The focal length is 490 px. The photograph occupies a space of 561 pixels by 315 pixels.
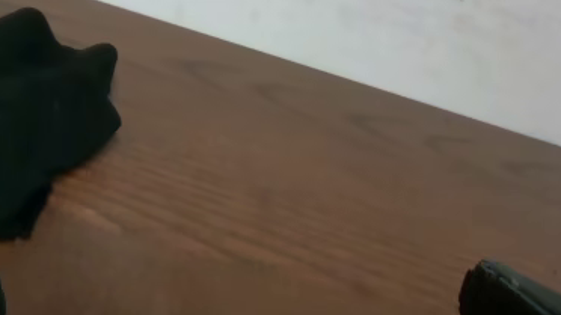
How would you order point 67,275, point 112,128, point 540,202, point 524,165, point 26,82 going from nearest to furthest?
point 67,275 < point 26,82 < point 112,128 < point 540,202 < point 524,165

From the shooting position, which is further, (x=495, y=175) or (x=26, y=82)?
(x=495, y=175)

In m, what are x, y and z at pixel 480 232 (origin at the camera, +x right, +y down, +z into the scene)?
(0.176, 0.066, 0.460)

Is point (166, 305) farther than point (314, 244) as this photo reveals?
No

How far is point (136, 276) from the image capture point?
28.7 centimetres

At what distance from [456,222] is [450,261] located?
58mm

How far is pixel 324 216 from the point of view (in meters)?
0.40

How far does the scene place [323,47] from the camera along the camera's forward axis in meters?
0.61

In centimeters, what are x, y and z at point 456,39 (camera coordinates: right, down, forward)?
(21.5, -14.6, 61.4)

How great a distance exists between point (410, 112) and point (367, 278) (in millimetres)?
312

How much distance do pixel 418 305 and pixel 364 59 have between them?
13.76 inches

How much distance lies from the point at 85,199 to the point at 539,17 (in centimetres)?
55.8

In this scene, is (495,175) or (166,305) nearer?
(166,305)

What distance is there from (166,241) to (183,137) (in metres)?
0.12

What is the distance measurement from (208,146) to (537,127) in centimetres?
49.6

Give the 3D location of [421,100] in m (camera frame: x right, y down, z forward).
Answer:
(0.184, -0.077, 0.663)

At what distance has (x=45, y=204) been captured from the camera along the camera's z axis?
0.30m

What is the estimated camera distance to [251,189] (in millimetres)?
389

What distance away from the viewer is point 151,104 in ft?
1.42

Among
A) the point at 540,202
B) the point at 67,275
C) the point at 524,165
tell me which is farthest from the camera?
the point at 524,165

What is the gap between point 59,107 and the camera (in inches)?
12.78

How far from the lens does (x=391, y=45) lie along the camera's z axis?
0.61 m

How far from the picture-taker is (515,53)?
0.63 meters
